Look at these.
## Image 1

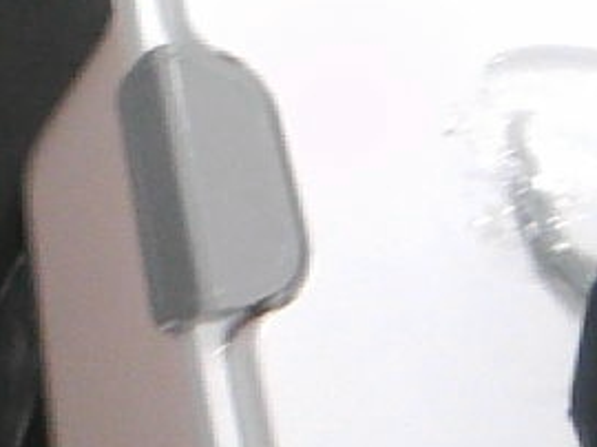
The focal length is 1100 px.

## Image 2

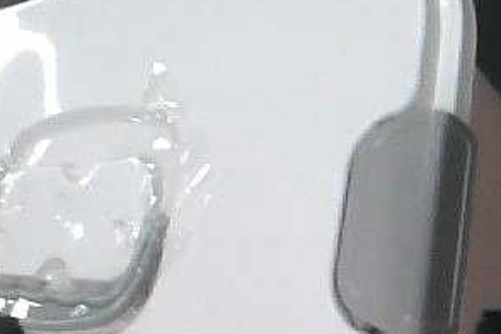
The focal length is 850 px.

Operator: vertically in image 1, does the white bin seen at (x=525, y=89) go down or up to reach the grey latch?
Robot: down
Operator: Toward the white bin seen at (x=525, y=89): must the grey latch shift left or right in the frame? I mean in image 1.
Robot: right
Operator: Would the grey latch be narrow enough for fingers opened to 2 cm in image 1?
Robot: no
